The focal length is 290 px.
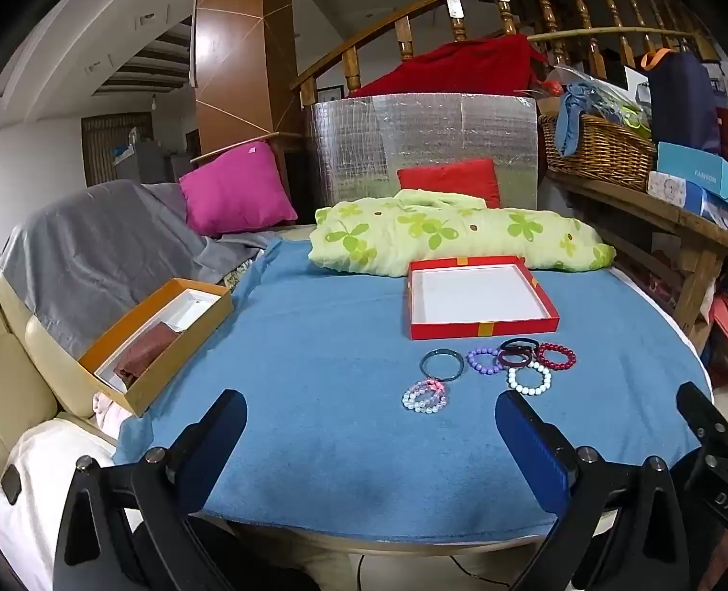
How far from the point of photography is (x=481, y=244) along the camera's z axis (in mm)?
655

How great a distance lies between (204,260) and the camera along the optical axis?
77.5 cm

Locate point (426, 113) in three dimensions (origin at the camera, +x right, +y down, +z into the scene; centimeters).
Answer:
(25.8, -76.8, 104.1)

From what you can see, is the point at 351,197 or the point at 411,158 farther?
the point at 351,197

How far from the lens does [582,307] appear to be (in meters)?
0.485

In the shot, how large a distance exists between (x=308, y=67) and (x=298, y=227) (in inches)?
36.40

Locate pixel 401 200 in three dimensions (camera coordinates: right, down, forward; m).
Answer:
(0.135, -0.346, 1.020)

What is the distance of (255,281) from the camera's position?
0.766 m

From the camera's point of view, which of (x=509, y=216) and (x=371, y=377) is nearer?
(x=371, y=377)

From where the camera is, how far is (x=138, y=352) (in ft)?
1.425

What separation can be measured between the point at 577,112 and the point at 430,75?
0.633m

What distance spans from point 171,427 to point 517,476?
49.0 centimetres

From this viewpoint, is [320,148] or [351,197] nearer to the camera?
[320,148]

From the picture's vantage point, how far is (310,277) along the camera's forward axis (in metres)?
0.762

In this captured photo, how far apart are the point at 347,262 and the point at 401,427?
45.7 centimetres

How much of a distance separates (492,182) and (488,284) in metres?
0.708

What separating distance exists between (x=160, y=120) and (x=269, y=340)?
17.004 feet

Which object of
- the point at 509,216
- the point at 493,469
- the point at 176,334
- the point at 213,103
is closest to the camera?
the point at 493,469

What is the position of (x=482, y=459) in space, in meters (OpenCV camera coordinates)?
(0.133, 0.183, 0.274)

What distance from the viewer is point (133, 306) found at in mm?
554

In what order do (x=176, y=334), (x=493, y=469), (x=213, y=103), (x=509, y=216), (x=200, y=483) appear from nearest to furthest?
(x=200, y=483) → (x=493, y=469) → (x=176, y=334) → (x=509, y=216) → (x=213, y=103)

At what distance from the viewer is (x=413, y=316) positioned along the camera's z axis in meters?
0.527

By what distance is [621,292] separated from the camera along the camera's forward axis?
51.5 cm
